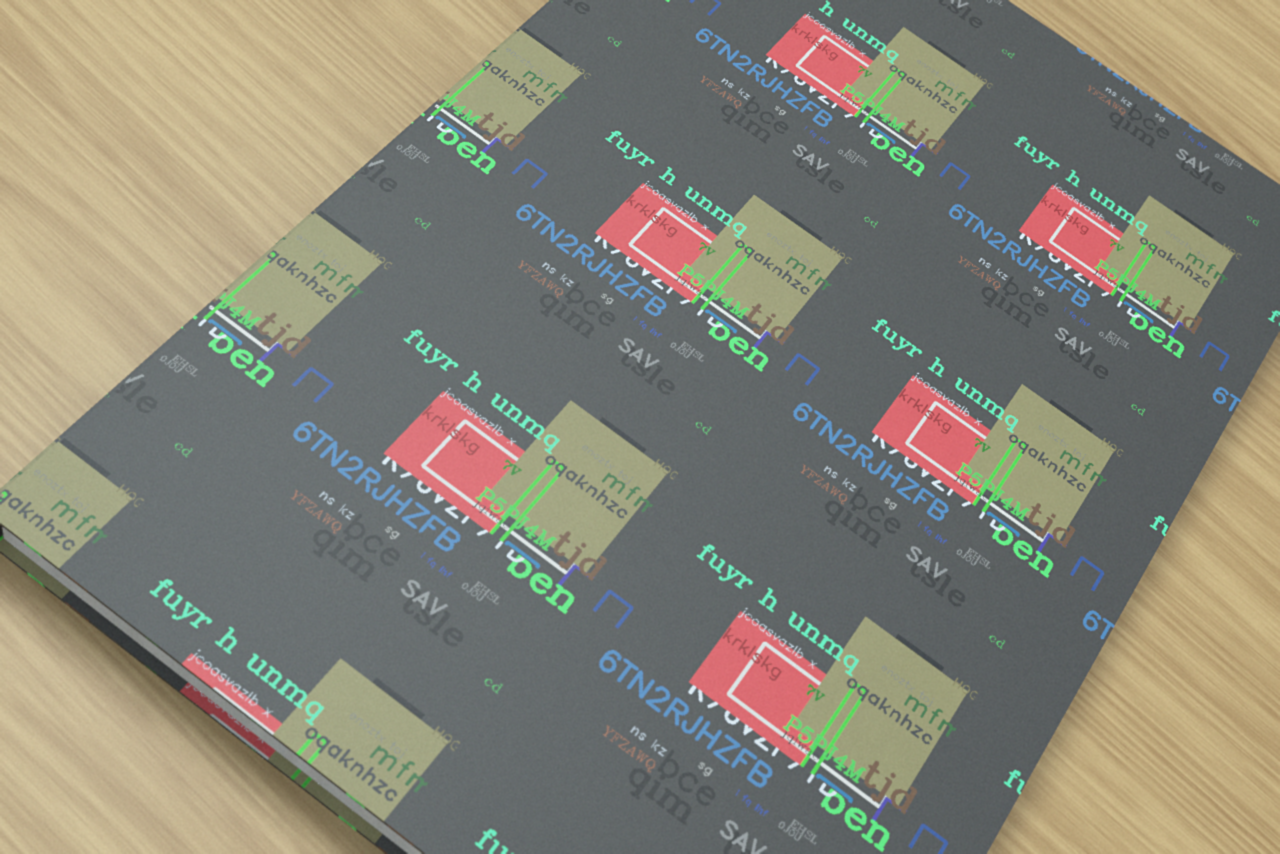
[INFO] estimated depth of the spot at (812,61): 37 centimetres
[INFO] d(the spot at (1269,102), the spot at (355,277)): 23 centimetres
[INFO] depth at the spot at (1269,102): 42 centimetres
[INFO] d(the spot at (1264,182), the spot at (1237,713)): 12 centimetres
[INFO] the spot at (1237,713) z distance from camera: 33 centimetres
